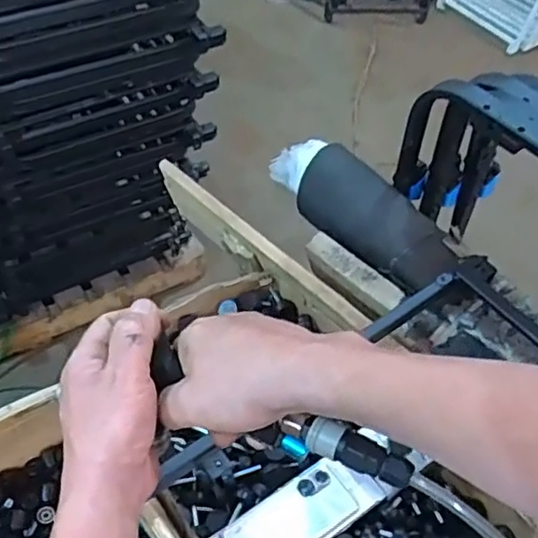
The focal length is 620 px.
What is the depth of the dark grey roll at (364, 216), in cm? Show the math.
Edge pixels: (283, 150), (435, 280)
True span ≈ 30.5 cm
Apparent span = √((435 - 283)² + (280 - 150)²) = 200 px
Distance = focal length × true span / apparent span = 620 × 30.5 / 200 = 94.5 cm
